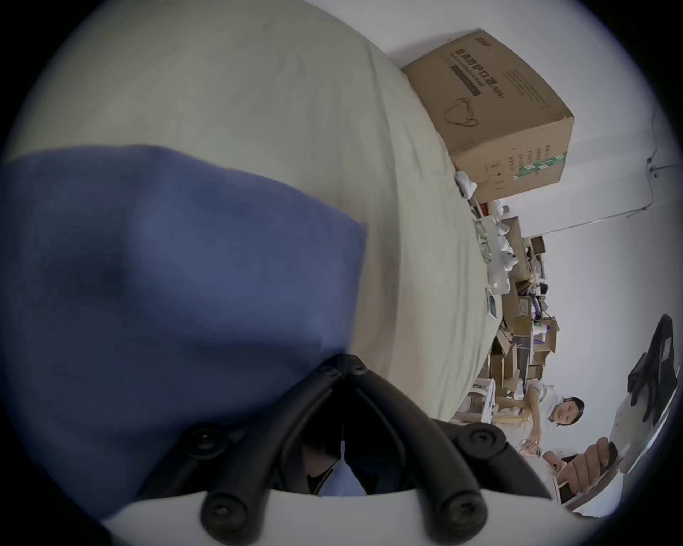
Could you estimate how far point (406,347) is from the camera? Report lengths in cm. Round it. Just the number.
Answer: 15
I want to know how far point (237,137) is from the camera. Report lengths in cm. Round it. Just the number.
Answer: 8
What is the depth value of point (200,263)? Report lengths in cm. Round it. Just the number.
Answer: 6
Please determine whether point (201,168) is closer to the camera than point (467,283). (Y/N)
Answer: Y.
Let me know the depth of point (518,290). Report lengths in cm. Round it. Just the number.
Answer: 116
If I'm looking through this camera, how far away is point (285,260)? Report lengths in cm. Round it. Just the number.
Answer: 9
